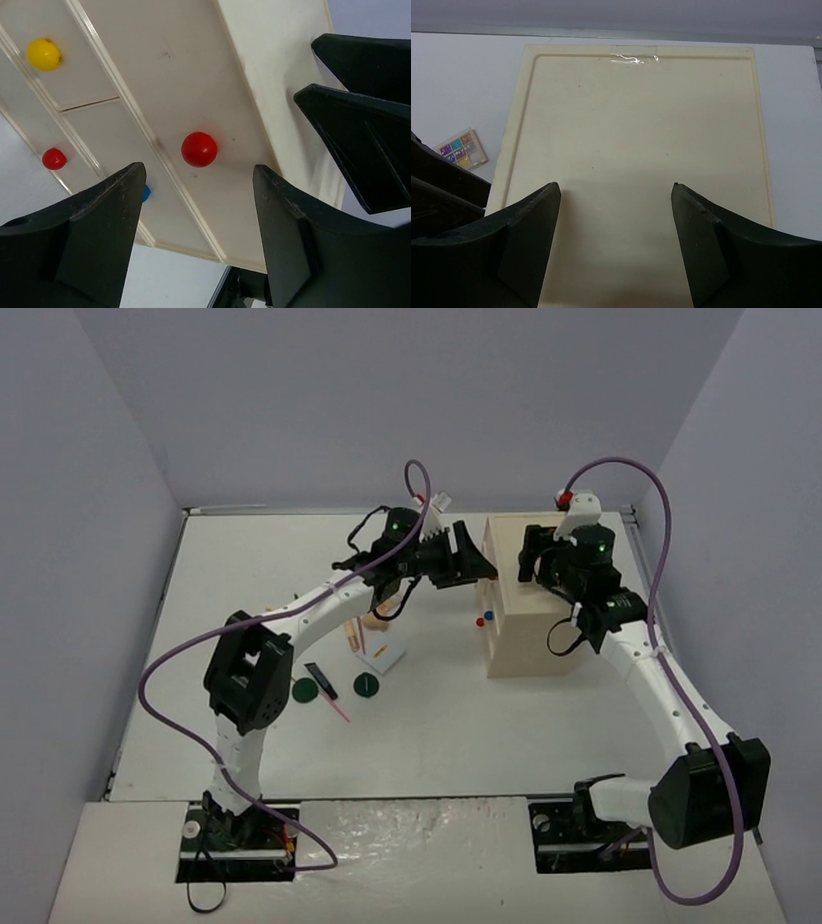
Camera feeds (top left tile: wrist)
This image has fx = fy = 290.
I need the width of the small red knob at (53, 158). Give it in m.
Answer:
0.019 m
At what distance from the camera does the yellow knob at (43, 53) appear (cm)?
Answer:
16.0 cm
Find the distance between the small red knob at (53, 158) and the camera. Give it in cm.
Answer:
23.7 cm
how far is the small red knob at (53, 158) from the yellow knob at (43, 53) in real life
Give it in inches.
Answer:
4.2 in
